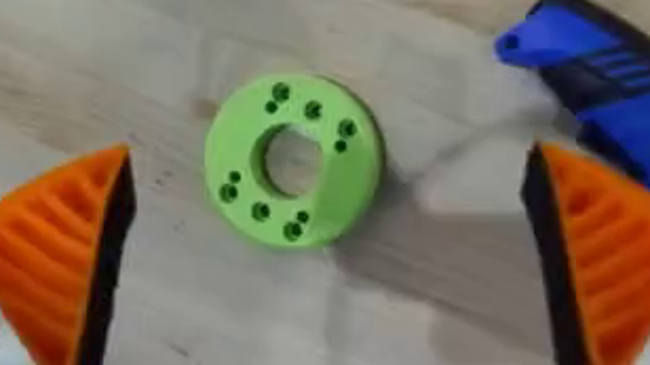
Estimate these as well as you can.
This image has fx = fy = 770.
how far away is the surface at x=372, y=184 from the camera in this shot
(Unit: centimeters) Depth: 37.7cm.
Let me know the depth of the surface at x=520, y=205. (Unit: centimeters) About 38.0cm from the camera.
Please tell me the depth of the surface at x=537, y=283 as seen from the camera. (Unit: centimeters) Roughly 38.0cm from the viewpoint.
